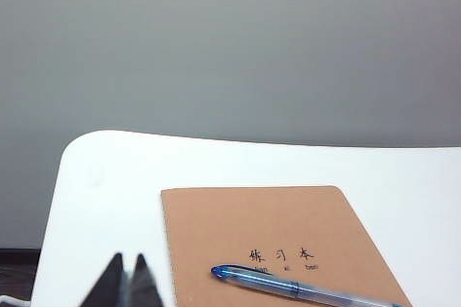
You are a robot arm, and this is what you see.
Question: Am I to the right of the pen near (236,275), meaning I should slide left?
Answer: no

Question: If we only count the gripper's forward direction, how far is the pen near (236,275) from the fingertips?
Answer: 16.6 cm

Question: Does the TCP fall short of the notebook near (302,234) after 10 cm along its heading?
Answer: yes

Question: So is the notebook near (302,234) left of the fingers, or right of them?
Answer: right

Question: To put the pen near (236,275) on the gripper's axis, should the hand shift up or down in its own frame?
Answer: down

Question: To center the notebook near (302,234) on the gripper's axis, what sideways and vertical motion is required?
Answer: right 12.3 cm, down 21.9 cm

